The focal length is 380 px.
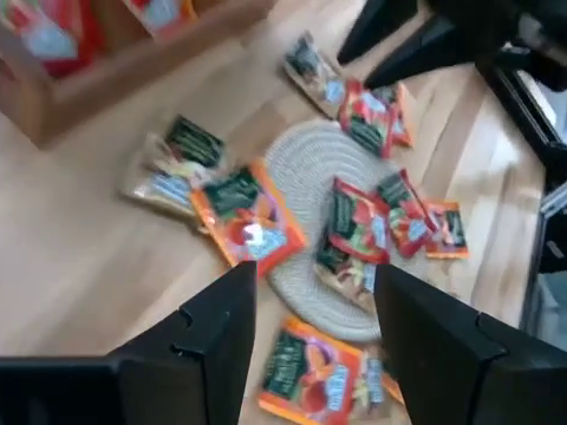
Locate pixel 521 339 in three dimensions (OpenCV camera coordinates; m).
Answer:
(0.040, 0.022, 0.064)

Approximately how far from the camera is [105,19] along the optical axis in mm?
240

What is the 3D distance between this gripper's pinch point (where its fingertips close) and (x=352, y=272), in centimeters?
21.6

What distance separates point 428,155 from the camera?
0.46 metres

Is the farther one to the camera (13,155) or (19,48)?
(13,155)

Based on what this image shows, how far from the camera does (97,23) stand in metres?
0.24

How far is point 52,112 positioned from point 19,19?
0.05 meters

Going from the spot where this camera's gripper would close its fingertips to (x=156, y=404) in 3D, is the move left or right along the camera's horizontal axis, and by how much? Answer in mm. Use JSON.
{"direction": "left", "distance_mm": 25}

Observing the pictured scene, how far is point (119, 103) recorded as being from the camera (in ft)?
0.84

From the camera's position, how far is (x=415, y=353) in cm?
8.0

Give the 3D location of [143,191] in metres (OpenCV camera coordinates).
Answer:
(-0.090, -0.013, 0.246)

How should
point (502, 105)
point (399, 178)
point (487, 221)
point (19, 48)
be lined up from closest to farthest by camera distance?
point (19, 48) → point (399, 178) → point (487, 221) → point (502, 105)

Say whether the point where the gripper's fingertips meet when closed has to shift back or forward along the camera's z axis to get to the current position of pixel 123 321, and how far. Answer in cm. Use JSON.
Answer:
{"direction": "forward", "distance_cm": 11.5}

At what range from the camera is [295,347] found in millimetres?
278

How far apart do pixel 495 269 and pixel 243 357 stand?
47.0cm

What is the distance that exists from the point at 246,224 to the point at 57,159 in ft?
0.41

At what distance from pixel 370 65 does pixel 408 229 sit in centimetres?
19.6

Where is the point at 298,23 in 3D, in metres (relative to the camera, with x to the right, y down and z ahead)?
(0.015, -0.191, 0.386)

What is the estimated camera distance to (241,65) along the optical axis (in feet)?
1.08

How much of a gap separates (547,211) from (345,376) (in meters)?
0.49

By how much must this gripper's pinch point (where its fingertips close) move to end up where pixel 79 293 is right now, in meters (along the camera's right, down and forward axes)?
(-0.126, 0.026, 0.106)

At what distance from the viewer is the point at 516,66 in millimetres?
580

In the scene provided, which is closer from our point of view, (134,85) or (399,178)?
(134,85)

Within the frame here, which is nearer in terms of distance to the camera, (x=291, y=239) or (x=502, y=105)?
(x=291, y=239)

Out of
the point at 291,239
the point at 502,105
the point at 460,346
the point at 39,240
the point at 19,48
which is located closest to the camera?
the point at 460,346

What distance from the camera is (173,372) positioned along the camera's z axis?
4.6 centimetres

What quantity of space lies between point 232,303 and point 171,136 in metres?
0.22
